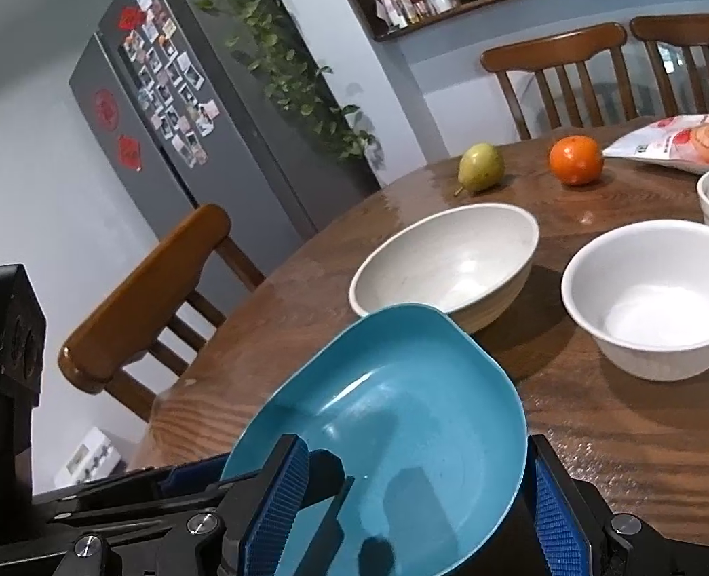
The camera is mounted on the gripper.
Measure point (186,486) to the smaller white bowl at (659,296), straight line.
approx. 0.288 meters
